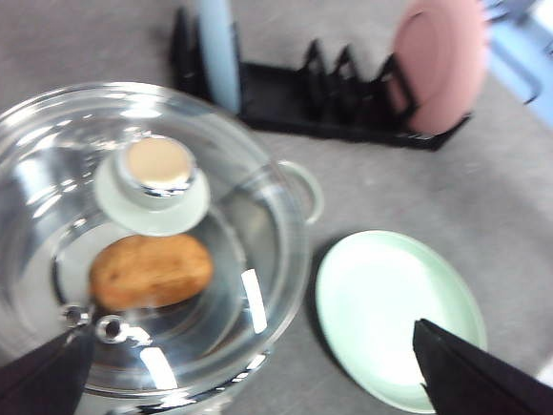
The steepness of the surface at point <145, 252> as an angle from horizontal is 7 deg.
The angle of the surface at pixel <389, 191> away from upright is 90 deg.
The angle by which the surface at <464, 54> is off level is 66 deg.
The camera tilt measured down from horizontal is 51 deg.
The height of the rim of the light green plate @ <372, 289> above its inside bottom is 2.3 cm.
